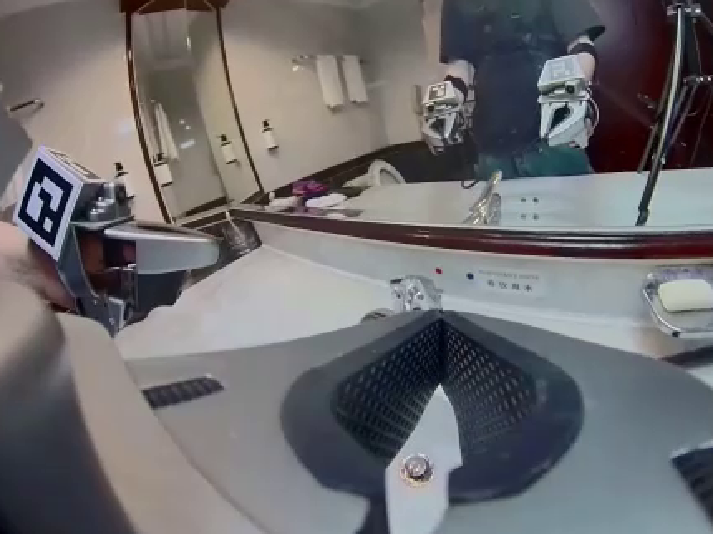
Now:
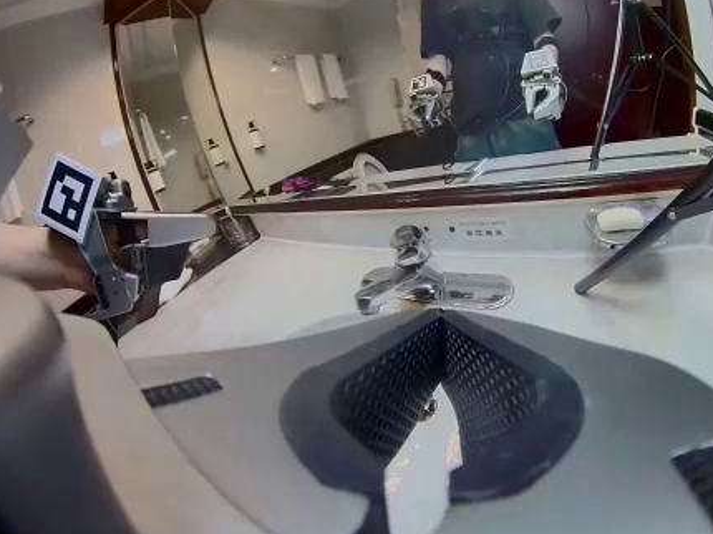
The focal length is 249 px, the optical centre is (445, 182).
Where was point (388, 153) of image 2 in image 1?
[406, 161]
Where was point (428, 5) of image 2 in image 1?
[450, 2]
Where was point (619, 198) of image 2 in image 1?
[682, 261]
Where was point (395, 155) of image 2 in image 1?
[413, 163]
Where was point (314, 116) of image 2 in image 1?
[331, 119]
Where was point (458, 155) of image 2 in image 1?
[479, 172]
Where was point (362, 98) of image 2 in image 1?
[382, 103]
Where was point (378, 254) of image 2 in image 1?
[385, 290]
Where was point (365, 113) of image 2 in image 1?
[385, 118]
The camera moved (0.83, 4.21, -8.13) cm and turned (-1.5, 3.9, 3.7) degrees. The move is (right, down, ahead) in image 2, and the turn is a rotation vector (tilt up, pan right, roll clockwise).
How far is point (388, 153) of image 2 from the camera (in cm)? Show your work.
In image 1: (406, 161)
Lens distortion: small
Without the rotation = (406, 161) rotated by (1.5, -3.9, -3.7) degrees = (387, 157)
Disparity in y = 157 − 153 = 4 px, too small to triangulate
Depth by eye ≈ 214.3 cm
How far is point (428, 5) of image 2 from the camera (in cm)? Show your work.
In image 1: (450, 2)
Lens distortion: too large to triangulate
Depth by eye ≈ 83.1 cm
